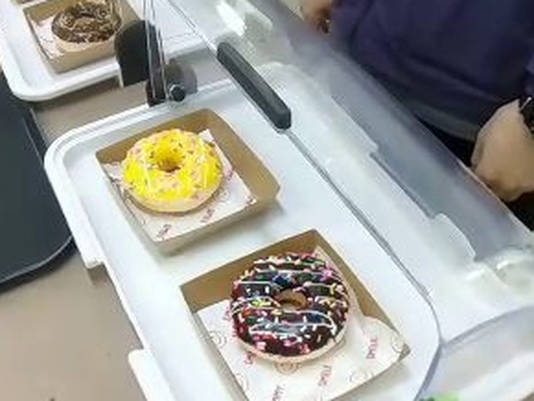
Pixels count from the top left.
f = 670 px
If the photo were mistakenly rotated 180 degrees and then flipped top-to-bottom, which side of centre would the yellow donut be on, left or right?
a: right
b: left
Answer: a
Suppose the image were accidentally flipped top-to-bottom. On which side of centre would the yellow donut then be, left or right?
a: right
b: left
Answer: b
